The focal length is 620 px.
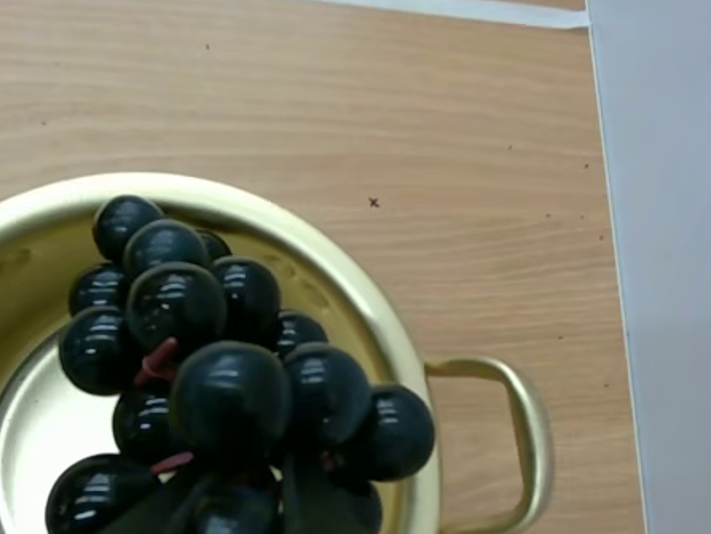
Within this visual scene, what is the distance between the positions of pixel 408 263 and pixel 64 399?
147 mm

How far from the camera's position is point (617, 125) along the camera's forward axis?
0.998 ft

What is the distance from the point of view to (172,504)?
0.299 feet

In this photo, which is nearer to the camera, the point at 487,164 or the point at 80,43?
the point at 80,43

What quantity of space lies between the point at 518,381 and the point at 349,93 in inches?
6.56

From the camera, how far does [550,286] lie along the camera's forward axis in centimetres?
28.2

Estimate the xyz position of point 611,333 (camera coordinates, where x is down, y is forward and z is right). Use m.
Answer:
(0.031, 0.282, 0.115)

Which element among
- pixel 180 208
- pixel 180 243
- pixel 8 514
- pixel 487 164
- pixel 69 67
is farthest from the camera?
pixel 487 164

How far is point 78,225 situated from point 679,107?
11.01 inches

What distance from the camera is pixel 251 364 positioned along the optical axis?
0.354 feet

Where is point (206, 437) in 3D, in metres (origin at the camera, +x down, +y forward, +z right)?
(0.029, 0.103, -0.026)

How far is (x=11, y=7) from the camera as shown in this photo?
257 mm

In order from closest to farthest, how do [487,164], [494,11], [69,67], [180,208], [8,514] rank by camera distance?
[180,208], [8,514], [69,67], [487,164], [494,11]

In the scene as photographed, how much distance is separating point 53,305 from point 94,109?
3.58 inches

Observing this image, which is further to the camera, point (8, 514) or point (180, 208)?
point (8, 514)

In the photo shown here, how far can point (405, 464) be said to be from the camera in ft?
0.424

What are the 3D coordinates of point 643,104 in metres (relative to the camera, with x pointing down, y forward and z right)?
(-0.077, 0.305, 0.137)

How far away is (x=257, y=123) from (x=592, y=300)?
16.9 cm

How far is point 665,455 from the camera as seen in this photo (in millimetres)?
263

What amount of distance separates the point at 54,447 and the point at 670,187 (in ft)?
0.943

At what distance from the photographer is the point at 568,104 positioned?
1.024 ft

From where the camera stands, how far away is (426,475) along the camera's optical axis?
17.1 centimetres

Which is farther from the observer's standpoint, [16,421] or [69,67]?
[69,67]
